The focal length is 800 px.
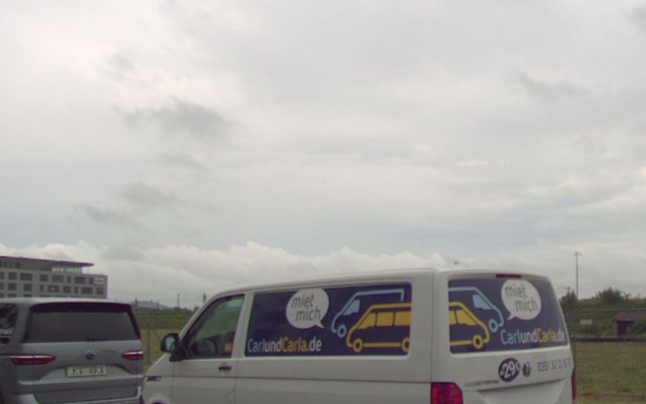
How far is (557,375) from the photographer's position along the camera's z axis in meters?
6.16

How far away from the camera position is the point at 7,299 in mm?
11321

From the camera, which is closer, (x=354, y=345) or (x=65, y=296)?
(x=354, y=345)

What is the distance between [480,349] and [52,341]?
7192mm

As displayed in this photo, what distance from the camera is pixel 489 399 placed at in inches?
217

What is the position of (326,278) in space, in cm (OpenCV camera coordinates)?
(4, 61, 653)

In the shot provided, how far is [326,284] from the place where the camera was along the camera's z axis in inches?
258

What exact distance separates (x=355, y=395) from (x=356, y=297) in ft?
2.43

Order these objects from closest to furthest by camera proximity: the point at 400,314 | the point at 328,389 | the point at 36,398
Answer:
the point at 400,314
the point at 328,389
the point at 36,398

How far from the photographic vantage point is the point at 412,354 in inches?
221

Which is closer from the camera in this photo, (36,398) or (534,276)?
(534,276)

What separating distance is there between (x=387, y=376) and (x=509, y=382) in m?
0.92

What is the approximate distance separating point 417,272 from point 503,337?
2.64 ft

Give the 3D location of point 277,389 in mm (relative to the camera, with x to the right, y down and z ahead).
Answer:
(-370, 1525, 6683)

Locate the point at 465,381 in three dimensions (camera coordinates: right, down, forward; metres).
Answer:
(1.00, 1.23, 5.47)

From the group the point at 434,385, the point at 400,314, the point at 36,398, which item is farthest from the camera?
the point at 36,398

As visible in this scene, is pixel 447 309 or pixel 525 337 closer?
pixel 447 309

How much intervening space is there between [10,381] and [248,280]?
191 inches

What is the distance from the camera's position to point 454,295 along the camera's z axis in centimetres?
563

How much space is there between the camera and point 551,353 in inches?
241

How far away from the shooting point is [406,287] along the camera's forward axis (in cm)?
587

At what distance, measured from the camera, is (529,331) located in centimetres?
601

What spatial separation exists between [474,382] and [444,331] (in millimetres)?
411
